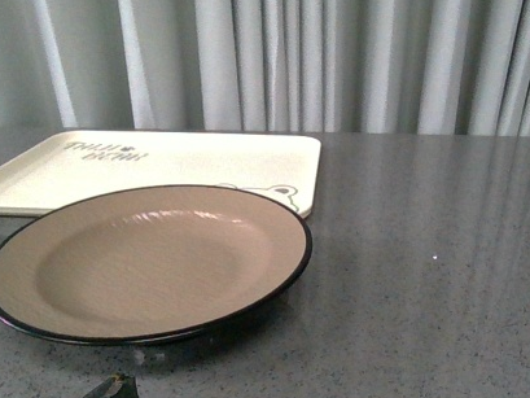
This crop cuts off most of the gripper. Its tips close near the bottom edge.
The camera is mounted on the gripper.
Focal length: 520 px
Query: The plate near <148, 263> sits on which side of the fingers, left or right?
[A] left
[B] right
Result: A
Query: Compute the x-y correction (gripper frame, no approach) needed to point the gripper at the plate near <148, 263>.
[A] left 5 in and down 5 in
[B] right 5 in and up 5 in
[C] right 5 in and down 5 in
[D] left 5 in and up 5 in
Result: A
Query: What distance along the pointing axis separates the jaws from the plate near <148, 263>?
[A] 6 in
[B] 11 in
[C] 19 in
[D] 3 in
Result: B
